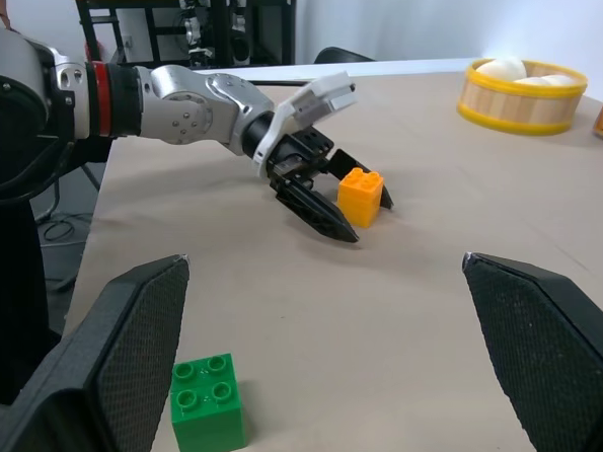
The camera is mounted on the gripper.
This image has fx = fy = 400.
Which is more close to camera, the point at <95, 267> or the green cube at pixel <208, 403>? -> The green cube at pixel <208, 403>
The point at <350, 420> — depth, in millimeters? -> 210 millimeters
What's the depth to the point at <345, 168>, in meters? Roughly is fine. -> 0.39 meters
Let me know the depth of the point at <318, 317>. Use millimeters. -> 268 millimeters
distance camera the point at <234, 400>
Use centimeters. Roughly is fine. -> 18 centimeters
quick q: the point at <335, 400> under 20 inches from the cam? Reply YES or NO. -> YES
